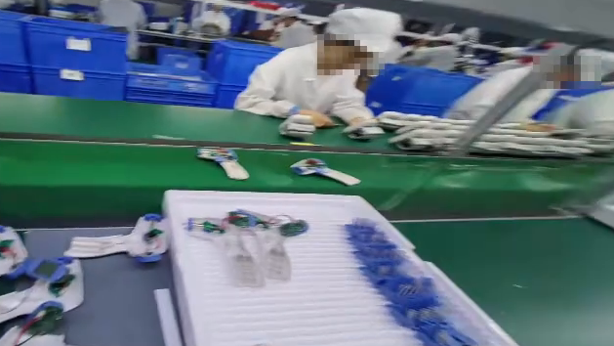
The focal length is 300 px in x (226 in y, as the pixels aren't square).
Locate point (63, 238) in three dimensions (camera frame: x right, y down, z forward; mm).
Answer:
(-327, 126, 337)

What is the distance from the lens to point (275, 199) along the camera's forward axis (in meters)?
0.573

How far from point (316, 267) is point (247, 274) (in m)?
0.114

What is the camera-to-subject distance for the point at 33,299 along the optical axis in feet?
0.815

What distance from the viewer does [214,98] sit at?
210.3 cm

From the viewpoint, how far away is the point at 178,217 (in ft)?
1.425

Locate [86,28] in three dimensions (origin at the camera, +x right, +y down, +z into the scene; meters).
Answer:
(-1.176, -1.109, 1.399)

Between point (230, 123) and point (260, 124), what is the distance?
0.118 m

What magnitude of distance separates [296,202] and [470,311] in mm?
288

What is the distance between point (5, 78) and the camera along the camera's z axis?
127.3 centimetres

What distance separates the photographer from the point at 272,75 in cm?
121.9

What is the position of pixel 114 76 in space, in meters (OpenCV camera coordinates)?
(-1.138, -0.821, 1.623)

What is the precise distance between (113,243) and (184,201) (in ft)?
0.469

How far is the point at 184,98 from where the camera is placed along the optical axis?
195.6 cm

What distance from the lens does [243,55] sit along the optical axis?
189.8cm

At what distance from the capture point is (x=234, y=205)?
51.5cm
